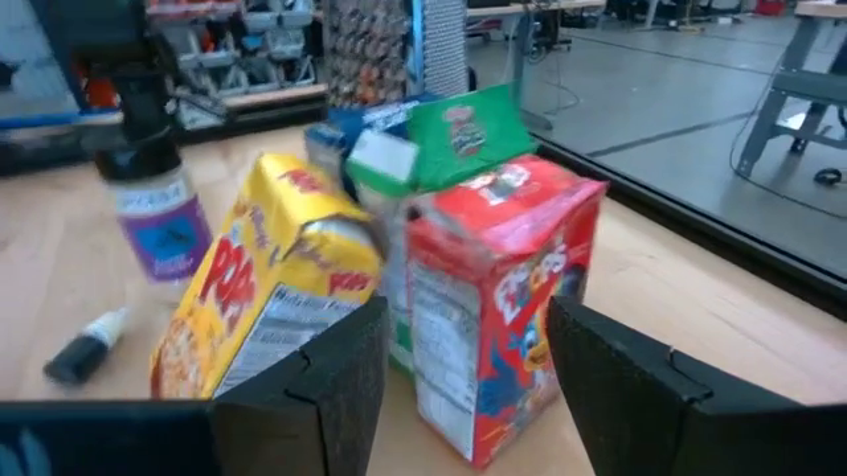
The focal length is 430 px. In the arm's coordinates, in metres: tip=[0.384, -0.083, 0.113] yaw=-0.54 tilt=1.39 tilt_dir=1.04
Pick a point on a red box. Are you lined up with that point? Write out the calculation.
Red box: pixel (496, 304)
Going straight down, the gripper lands: below the picture
Gap right in the picture ≈ 0.012 m
Gap up in the picture ≈ 0.026 m
Picture right, in the arm's axes = (cos(yaw), sin(yaw)) = (cos(-0.54), sin(-0.54)) = (0.858, -0.514)
Picture up, in the arm's axes = (-sin(yaw), cos(yaw)) = (0.514, 0.858)
Move = gap right · picture right + gap up · picture up = 0.012 · (0.858, -0.514) + 0.026 · (0.514, 0.858) = (0.024, 0.016) m
New position = tip + move = (0.384, -0.083) + (0.024, 0.016) = (0.408, -0.067) m
Distance to move = √(0.024² + 0.016²) = 0.029 m
Lined up (within 0.02 m)? 0.029 ≥ 0.02, so no
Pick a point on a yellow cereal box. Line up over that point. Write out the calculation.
Yellow cereal box: pixel (271, 298)
Going straight down, the gripper lands: below the picture
Gap right in the picture ≈ -0.064 m
Gap up in the picture ≈ 0.029 m
Picture right, in the arm's axes = (cos(yaw), sin(yaw)) = (cos(-0.54), sin(-0.54)) = (0.858, -0.514)
Picture up, in the arm's axes = (-sin(yaw), cos(yaw)) = (0.514, 0.858)
Move = gap right · picture right + gap up · picture up = -0.064 · (0.858, -0.514) + 0.029 · (0.514, 0.858) = (-0.040, 0.058) m
New position = tip + move = (0.384, -0.083) + (-0.040, 0.058) = (0.344, -0.025) m
Distance to move = √((-0.040)² + 0.058²) = 0.070 m
Lined up before the move (within 0.02 m)? 0.070 ≥ 0.02, so no
